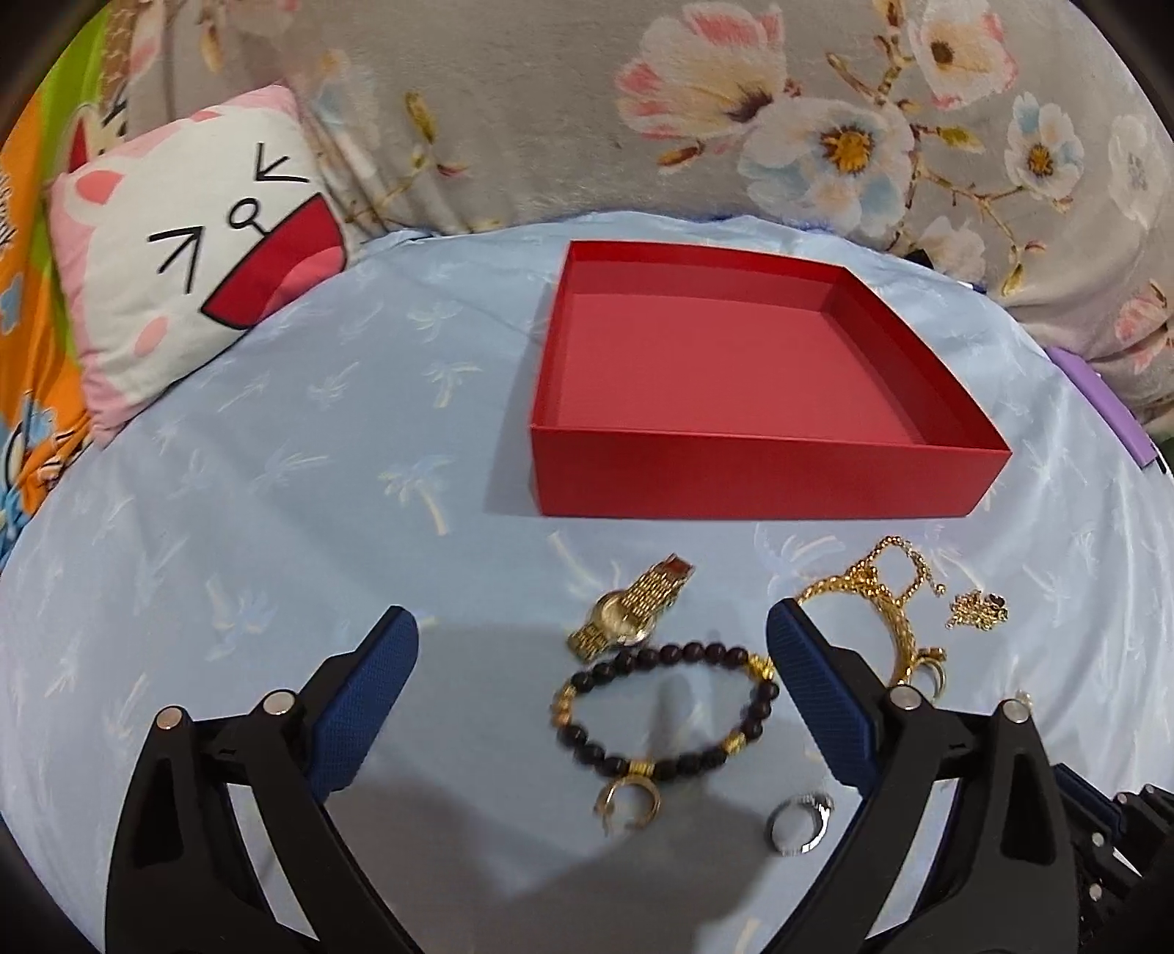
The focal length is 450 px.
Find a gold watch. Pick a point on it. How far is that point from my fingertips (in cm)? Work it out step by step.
Where the fingertips would meet: pixel (586, 594), depth ~ 13.1 cm
Gold watch: pixel (625, 617), depth ~ 15.3 cm
Ahead = object depth - fingertip depth = 15.3 - 13.1 = 2.2 cm
Right of the fingertips ~ 1.4 cm
Down from the fingertips ~ 1.5 cm
Total distance = sqrt(ahead**2 + right**2 + down**2) = sqrt(2.2**2 + 1.4**2 + 1.5**2) = 3.0 cm
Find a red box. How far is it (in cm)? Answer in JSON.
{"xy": [706, 382], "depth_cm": 26.6}
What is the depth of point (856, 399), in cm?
25.9
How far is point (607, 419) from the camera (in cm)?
23.8
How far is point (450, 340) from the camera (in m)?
0.30
